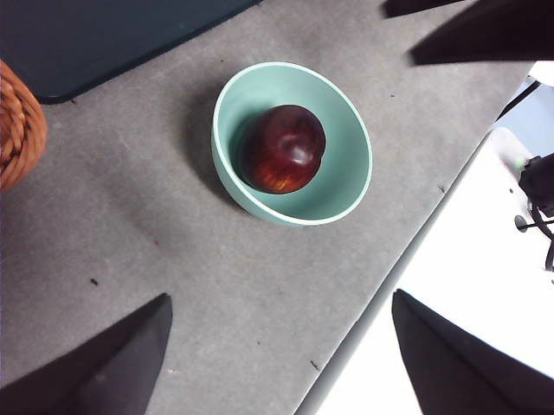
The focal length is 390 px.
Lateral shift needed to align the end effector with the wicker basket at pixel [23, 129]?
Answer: left by 12.6 cm
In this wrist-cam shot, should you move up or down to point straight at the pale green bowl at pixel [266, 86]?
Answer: up
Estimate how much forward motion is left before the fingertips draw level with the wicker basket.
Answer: around 8.6 cm
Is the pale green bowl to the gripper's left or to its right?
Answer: left
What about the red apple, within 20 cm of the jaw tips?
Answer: yes
